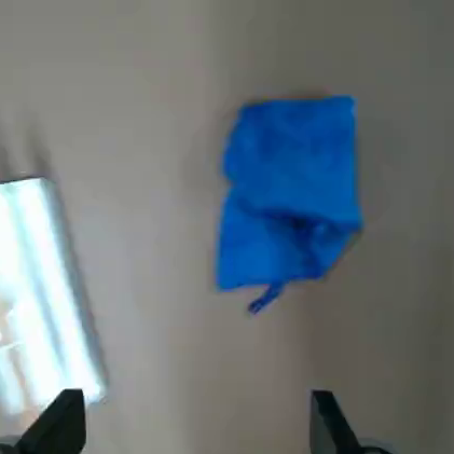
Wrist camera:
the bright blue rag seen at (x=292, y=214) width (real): 0.125 meters
